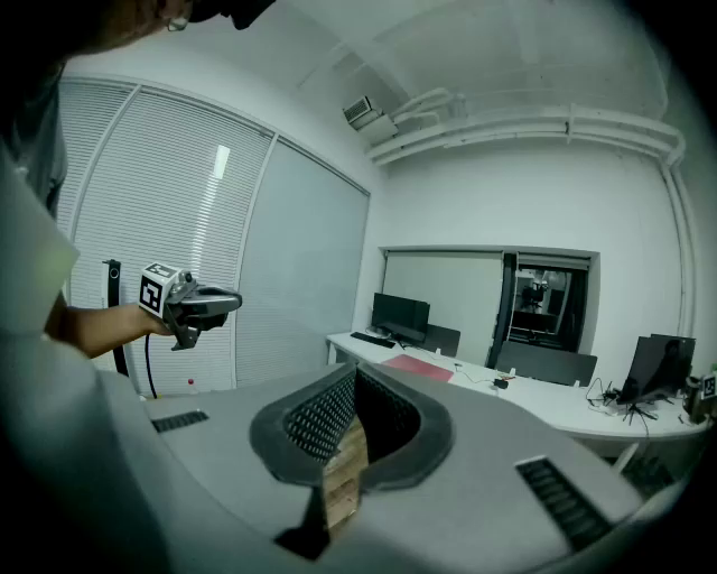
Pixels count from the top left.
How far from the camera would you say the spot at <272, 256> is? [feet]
3.8 feet or so.
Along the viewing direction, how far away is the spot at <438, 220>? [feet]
It's 5.1 feet away.
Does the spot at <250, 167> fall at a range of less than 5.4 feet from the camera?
Yes
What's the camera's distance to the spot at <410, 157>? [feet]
Around 6.1 feet.
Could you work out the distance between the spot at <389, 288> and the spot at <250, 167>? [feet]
5.9 feet
